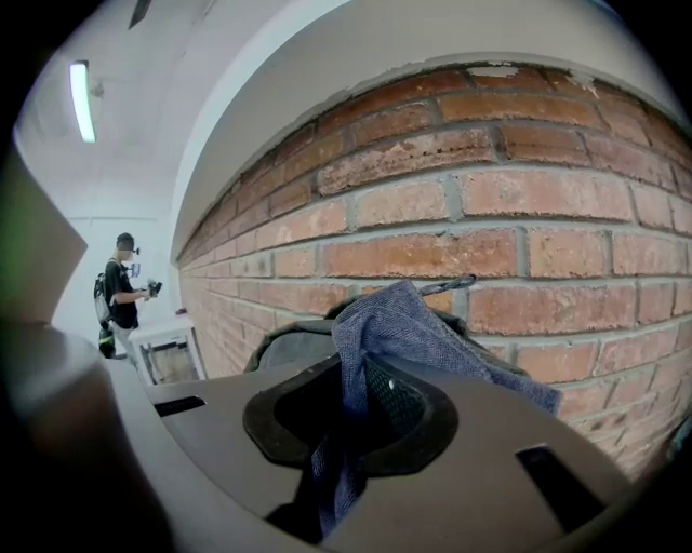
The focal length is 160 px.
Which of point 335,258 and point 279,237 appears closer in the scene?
point 335,258

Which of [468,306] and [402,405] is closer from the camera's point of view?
[402,405]

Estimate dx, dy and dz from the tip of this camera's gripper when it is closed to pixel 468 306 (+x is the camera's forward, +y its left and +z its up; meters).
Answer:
(0.033, -0.120, 0.023)

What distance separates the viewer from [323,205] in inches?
8.73

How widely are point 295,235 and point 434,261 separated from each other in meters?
0.208

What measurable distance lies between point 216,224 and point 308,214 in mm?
520

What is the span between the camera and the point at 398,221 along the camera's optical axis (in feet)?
0.560

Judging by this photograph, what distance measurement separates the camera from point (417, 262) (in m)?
0.164

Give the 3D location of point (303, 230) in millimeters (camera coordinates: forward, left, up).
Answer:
(246, 77, 70)

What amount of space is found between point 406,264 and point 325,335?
11.1 centimetres

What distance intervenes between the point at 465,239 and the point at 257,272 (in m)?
0.370

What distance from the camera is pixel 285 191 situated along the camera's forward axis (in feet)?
0.868

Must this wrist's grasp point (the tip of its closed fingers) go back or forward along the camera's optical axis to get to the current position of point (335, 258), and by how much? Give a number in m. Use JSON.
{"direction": "forward", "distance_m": 0.111}

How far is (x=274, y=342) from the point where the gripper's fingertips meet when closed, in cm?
10.7

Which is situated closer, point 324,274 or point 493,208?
point 493,208

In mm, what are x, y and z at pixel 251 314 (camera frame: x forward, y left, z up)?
(362, 250, -98)

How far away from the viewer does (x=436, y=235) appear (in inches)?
5.99

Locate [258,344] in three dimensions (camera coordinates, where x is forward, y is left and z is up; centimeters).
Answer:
(35.6, 23.2, -17.0)

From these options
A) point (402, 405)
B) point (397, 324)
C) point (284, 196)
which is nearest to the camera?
point (402, 405)

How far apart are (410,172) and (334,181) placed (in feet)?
0.340

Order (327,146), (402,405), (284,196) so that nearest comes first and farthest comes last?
1. (402,405)
2. (327,146)
3. (284,196)

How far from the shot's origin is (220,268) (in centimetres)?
48.2

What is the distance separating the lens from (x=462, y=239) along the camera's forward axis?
0.139 meters

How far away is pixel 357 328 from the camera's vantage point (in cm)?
10.5

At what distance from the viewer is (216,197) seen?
1.320 feet

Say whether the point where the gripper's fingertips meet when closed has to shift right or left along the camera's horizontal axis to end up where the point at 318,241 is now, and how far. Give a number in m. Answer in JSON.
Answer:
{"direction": "left", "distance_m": 0.043}

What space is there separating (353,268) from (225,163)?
1.175ft
